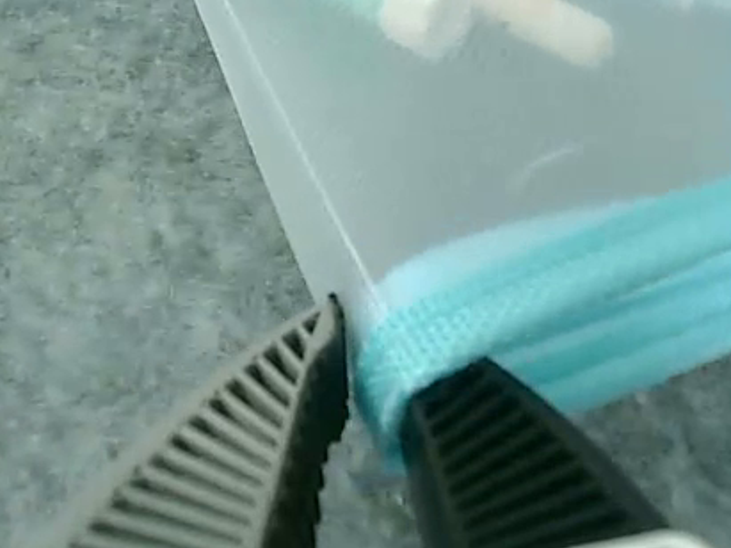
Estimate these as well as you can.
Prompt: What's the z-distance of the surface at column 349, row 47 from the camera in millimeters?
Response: 171

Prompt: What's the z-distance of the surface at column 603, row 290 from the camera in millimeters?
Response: 105

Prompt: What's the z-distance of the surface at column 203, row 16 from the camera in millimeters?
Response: 181

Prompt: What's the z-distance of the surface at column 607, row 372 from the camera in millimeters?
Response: 117

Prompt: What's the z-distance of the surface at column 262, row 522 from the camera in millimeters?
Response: 77

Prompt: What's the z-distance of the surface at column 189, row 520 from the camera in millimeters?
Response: 77

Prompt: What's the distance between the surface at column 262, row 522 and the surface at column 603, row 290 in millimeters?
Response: 54

